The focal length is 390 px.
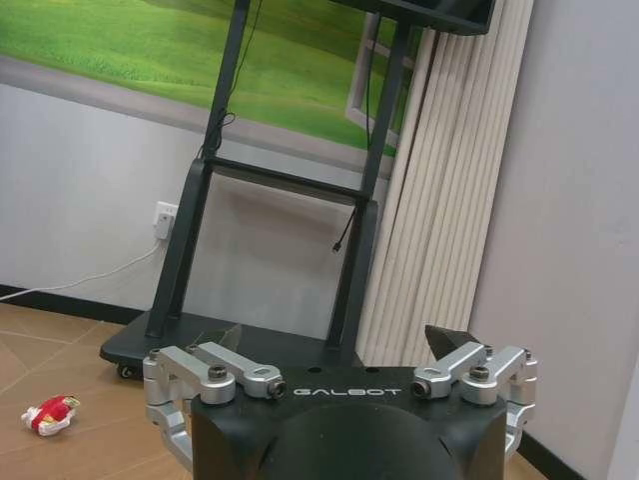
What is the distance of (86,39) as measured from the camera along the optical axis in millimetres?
1250

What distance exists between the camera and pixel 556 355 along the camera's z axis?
0.988 m

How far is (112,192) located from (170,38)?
0.545 metres

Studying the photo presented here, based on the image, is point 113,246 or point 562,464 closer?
point 562,464

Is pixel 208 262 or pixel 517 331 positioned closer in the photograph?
pixel 517 331

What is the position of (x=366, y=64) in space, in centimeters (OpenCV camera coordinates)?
(18.4, -63.2, 139.0)

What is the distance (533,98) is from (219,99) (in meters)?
1.020

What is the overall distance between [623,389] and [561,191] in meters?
0.528

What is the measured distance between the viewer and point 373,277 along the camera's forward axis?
1295 millimetres

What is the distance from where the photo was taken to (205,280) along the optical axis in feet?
4.428

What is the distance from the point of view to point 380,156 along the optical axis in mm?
1276

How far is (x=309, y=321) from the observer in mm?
1413

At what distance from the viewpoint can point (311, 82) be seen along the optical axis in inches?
53.73

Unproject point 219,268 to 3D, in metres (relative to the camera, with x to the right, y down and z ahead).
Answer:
(-0.332, 0.092, 1.356)

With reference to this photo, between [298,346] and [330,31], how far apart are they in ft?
3.542

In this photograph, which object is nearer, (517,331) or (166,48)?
(517,331)

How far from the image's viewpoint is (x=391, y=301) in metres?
1.296

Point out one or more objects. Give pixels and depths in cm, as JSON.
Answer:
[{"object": "wrapper", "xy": [51, 412], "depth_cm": 68.3}]
